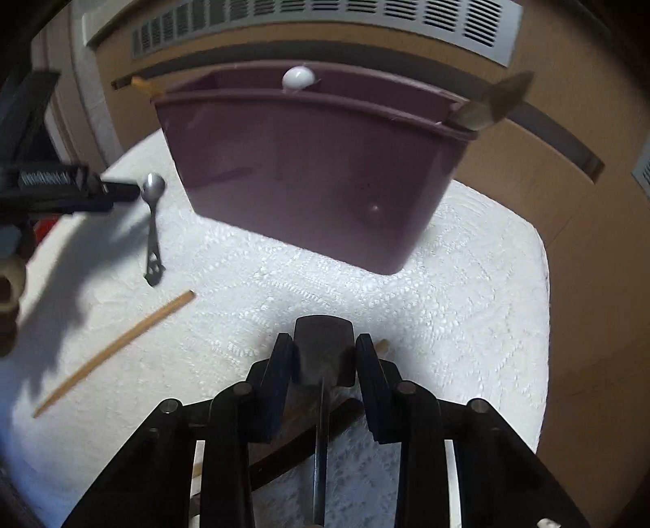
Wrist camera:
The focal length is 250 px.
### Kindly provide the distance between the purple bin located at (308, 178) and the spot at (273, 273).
~0.071m

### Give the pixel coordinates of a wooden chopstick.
(116, 347)

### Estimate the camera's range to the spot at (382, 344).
Roughly 0.144m.

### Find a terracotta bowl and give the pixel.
This image doesn't seem to have a terracotta bowl in it.

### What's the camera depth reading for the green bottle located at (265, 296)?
I don't see a green bottle.

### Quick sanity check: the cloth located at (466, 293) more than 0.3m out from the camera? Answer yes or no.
no

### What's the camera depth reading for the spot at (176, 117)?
Depth: 0.112m.

